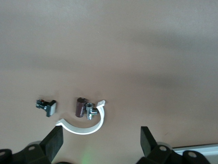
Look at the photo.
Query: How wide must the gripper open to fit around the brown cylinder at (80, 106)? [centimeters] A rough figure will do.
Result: 3 centimeters
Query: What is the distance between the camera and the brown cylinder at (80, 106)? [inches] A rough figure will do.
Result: 16 inches
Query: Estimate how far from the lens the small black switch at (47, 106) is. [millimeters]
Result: 422 millimeters
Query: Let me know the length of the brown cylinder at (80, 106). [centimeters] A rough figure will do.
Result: 7 centimeters
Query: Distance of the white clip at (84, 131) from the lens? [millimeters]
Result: 484 millimeters
